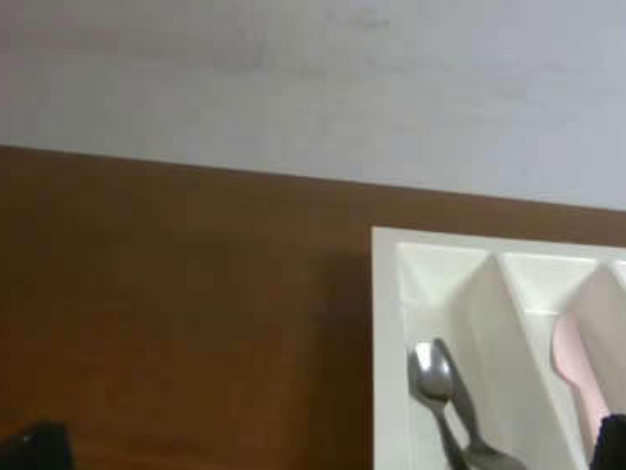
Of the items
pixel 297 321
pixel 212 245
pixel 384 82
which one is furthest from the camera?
pixel 384 82

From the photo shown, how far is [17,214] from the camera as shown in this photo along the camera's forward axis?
530 millimetres

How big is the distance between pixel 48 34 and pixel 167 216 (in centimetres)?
25.5

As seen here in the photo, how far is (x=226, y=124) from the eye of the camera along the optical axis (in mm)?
621

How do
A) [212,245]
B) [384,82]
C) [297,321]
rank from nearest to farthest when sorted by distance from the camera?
[297,321] < [212,245] < [384,82]

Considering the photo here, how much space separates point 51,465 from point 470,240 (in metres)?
0.369

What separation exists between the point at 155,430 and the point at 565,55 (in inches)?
19.50

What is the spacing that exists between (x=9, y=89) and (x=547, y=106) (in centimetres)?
59.3

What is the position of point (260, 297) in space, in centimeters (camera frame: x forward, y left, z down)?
(42.7, 4.0, 4.9)

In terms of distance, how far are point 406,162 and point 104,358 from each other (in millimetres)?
380

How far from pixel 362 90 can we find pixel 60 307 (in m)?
0.357

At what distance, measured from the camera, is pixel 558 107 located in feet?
1.825

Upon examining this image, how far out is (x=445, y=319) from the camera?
0.404m

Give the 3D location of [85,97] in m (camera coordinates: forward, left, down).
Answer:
(0.634, 0.254, -0.154)

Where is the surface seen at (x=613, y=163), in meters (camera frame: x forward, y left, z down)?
(0.572, -0.320, -0.076)

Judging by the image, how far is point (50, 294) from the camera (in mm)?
420

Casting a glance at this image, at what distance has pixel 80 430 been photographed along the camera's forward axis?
12.20 inches

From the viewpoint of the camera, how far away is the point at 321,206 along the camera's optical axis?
57.0 centimetres

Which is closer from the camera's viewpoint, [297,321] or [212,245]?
[297,321]

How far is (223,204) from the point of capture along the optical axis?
1.853ft

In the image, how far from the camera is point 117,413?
0.320 metres

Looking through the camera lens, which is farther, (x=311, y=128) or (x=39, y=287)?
(x=311, y=128)
